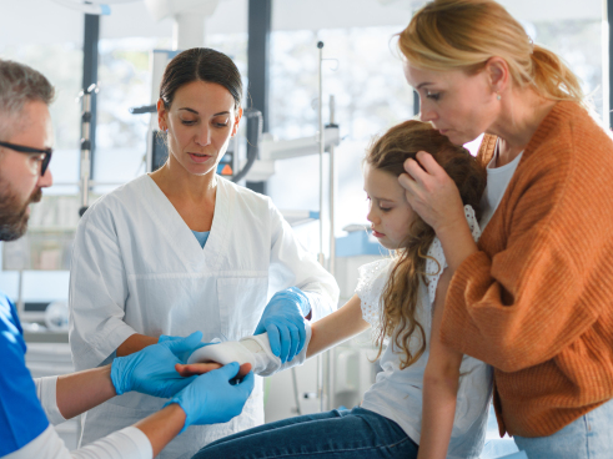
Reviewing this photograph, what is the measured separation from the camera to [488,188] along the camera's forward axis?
3.74ft

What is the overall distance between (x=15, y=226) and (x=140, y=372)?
0.41m

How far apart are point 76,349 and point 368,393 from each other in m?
0.68

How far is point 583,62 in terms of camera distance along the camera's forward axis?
11.2 ft

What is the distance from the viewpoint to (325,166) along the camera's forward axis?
11.9 ft

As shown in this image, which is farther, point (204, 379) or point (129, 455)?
point (204, 379)

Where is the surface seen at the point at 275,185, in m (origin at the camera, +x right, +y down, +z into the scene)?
(-0.20, -0.29, 3.77)

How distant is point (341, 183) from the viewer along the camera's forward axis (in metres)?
3.33

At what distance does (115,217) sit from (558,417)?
103cm

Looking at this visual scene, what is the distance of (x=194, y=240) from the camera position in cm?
144

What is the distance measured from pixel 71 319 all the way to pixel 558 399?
1.03 meters

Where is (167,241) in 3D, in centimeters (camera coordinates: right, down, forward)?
(-34, 3, 143)

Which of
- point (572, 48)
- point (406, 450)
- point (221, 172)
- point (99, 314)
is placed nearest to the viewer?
point (406, 450)

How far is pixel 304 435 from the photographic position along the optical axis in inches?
42.9

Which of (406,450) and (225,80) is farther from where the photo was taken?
(225,80)

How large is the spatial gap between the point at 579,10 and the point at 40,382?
11.5ft

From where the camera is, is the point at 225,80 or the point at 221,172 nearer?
the point at 225,80

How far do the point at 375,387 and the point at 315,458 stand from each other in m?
0.20

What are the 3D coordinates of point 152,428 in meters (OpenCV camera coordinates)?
(-0.26, 0.33, 0.99)

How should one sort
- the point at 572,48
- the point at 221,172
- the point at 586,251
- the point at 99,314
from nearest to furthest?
the point at 586,251 < the point at 99,314 < the point at 221,172 < the point at 572,48

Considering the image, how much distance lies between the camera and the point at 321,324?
1.47 m

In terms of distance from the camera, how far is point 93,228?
4.52ft

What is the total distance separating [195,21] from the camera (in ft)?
7.91
